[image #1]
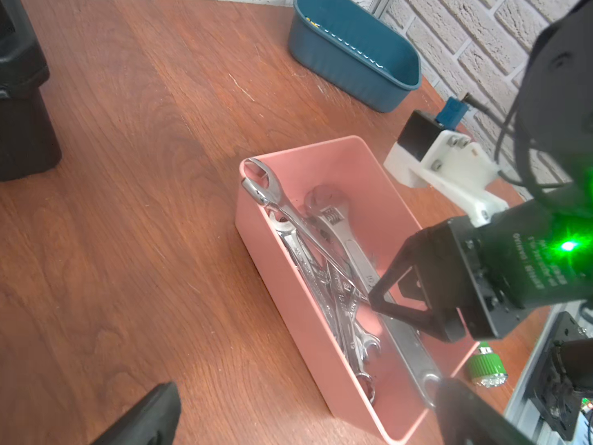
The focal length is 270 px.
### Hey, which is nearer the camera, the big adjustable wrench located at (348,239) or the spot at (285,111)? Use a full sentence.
Of the big adjustable wrench located at (348,239) and the spot at (285,111), the camera is closer to the big adjustable wrench located at (348,239).

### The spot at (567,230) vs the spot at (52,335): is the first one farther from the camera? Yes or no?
no

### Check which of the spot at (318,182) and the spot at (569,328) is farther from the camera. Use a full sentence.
Of the pair the spot at (318,182) and the spot at (569,328), the one farther out is the spot at (569,328).

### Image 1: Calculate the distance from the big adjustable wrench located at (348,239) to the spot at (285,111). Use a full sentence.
The Euclidean distance from the big adjustable wrench located at (348,239) to the spot at (285,111) measures 21.4 cm.

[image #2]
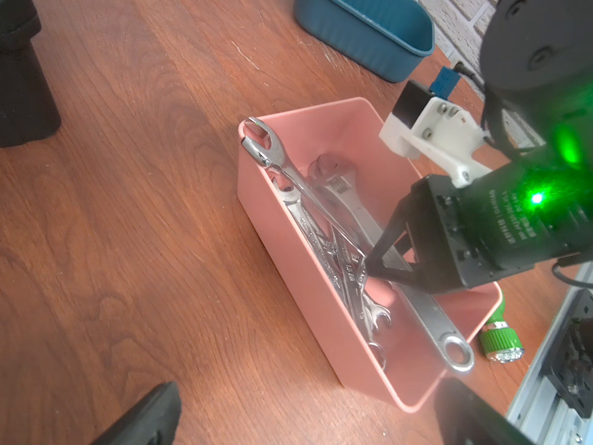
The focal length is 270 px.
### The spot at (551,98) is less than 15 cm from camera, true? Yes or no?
yes

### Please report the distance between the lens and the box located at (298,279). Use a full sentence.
In this image, the depth of the box located at (298,279) is roughly 23.3 cm.

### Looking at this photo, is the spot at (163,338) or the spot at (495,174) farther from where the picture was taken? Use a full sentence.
Of the spot at (163,338) and the spot at (495,174), the more remote from the camera is the spot at (163,338).

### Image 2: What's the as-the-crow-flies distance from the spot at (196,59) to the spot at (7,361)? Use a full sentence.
As the crow flies, the spot at (196,59) to the spot at (7,361) is 32.6 cm.

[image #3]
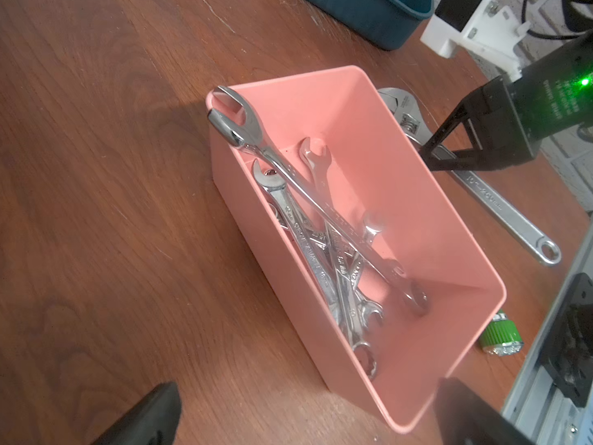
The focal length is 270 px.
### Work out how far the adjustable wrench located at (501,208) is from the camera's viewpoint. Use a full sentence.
From the viewpoint of this photo, the adjustable wrench located at (501,208) is 27.6 cm away.

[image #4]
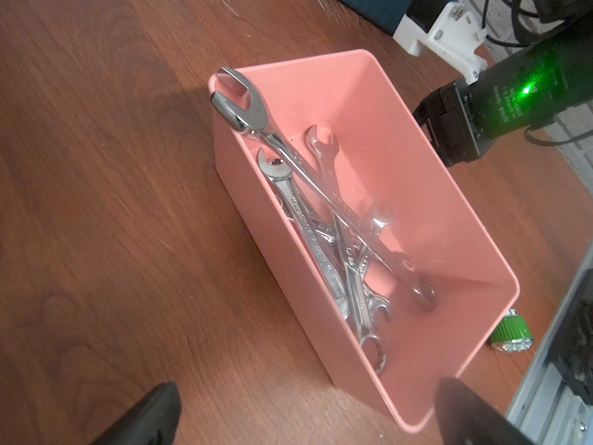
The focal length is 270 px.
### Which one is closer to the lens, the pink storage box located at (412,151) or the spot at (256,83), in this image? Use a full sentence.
Of the two, the pink storage box located at (412,151) and the spot at (256,83), the one nearest the camera is the spot at (256,83).

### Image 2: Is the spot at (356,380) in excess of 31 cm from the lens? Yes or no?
no

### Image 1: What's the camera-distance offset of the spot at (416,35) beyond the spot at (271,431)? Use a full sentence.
The depth offset of the spot at (416,35) relative to the spot at (271,431) is 45.1 cm.

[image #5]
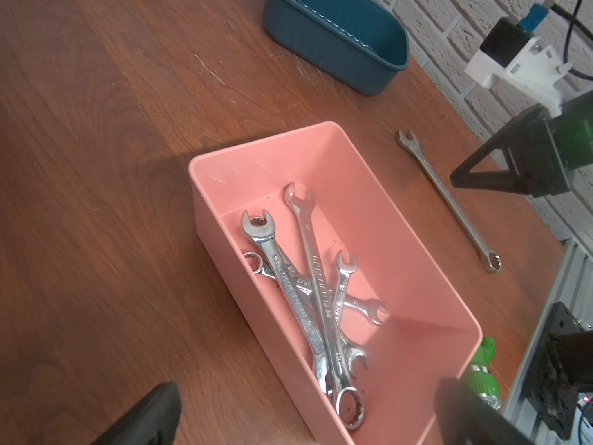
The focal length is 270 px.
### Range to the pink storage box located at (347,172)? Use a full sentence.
The z-distance from the camera to the pink storage box located at (347,172) is 28.4 cm.

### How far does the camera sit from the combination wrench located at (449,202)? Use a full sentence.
The combination wrench located at (449,202) appears at a camera distance of 42.6 cm.

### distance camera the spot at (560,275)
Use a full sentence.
In this image, the depth of the spot at (560,275) is roughly 47.7 cm.

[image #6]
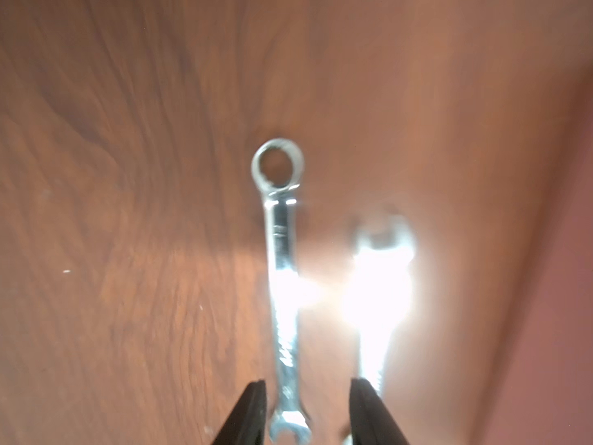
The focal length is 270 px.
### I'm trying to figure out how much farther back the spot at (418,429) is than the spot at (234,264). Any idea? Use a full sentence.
How much farther the spot at (418,429) is than the spot at (234,264) from the camera: 2.2 cm.

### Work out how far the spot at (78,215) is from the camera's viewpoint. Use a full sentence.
Measured from the camera, the spot at (78,215) is 14.6 cm away.

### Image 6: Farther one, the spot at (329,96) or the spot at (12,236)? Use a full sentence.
From the camera's viewpoint, the farther of the spot at (329,96) and the spot at (12,236) is the spot at (12,236).

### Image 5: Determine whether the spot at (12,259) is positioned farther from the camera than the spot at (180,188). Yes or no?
no

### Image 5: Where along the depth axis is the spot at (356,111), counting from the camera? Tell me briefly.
The depth at the spot at (356,111) is 44.0 cm.

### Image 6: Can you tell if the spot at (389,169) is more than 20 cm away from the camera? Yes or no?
no

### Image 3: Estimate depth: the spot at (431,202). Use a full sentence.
The distance from the camera to the spot at (431,202) is 24.1 cm.

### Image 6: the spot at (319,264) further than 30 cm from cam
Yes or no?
no

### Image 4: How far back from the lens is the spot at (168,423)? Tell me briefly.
The spot at (168,423) sits 8.7 cm from the camera.

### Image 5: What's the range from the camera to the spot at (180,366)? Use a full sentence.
The spot at (180,366) appears at a camera distance of 21.2 cm.

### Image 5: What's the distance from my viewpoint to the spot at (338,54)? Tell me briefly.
The depth of the spot at (338,54) is 42.7 cm.

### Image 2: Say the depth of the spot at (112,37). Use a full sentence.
By my estimate, the spot at (112,37) is 32.2 cm from the camera.

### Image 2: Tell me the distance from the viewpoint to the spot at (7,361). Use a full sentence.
The spot at (7,361) appears at a camera distance of 18.5 cm.

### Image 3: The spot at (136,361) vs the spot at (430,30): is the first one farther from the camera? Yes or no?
no

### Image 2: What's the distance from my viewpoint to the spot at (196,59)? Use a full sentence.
The estimated depth of the spot at (196,59) from the camera is 35.2 cm.

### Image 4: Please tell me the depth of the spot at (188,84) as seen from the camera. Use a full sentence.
In camera coordinates, the spot at (188,84) has a depth of 26.9 cm.

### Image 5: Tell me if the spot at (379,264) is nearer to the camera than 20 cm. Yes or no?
no

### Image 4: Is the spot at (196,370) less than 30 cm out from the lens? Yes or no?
yes

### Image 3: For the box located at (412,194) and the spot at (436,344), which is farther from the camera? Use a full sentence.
Of the box located at (412,194) and the spot at (436,344), the one with the larger depth is the box located at (412,194).

